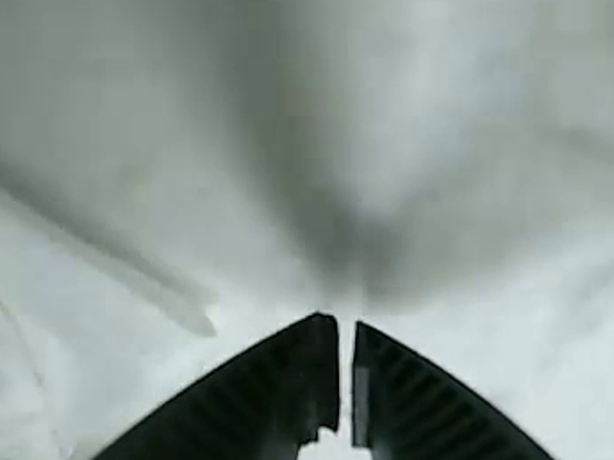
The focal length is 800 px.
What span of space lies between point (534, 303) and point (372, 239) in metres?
0.03

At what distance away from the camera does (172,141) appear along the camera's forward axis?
0.11 m

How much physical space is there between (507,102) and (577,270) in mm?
28

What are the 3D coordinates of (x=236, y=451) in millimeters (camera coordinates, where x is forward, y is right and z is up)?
(101, -9, -28)

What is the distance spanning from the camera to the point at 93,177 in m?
0.12

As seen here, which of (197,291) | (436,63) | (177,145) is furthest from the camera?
(197,291)

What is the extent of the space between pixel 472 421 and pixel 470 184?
0.03 meters

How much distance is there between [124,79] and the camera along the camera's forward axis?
4.24 inches

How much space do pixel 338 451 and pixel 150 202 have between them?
0.07m

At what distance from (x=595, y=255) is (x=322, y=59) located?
0.143 ft

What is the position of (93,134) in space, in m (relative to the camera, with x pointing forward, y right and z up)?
(0.117, -0.030, 0.013)

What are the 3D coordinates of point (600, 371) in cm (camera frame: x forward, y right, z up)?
(11.9, 4.5, -2.2)

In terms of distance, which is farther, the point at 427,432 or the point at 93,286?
the point at 93,286

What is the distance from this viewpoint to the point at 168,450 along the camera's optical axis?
0.10 metres

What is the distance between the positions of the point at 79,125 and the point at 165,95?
17mm

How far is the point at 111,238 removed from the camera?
5.23 inches

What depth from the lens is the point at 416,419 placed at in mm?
106

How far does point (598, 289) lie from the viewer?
10.7 cm

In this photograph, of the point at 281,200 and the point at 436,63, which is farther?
the point at 281,200

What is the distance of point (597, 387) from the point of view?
0.400 ft

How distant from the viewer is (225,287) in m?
0.13

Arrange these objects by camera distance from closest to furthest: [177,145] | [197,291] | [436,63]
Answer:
1. [436,63]
2. [177,145]
3. [197,291]
